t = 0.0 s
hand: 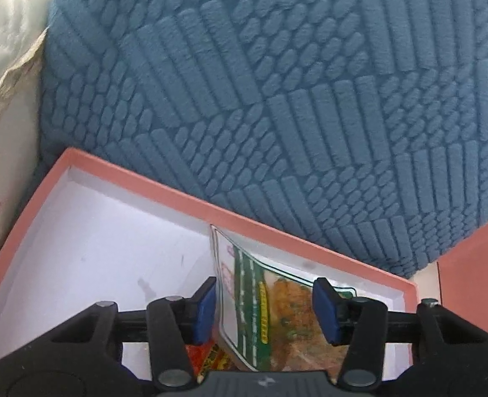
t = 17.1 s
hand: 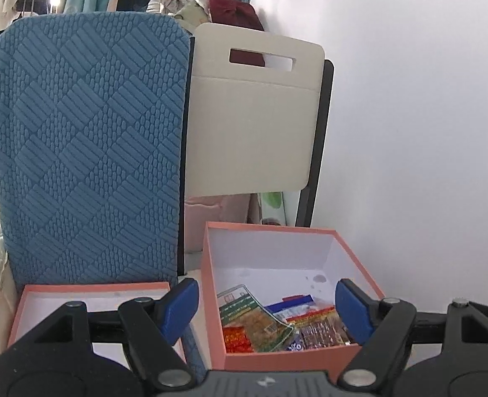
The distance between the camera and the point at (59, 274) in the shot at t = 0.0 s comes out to 166 mm.
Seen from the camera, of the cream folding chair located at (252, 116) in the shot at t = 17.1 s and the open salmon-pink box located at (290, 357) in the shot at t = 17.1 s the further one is the cream folding chair.
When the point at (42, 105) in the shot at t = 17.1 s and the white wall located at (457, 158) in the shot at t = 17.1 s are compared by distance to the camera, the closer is the point at (42, 105) in the shot at t = 17.1 s.
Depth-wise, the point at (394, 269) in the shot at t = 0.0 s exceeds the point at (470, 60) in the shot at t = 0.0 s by 148 mm.
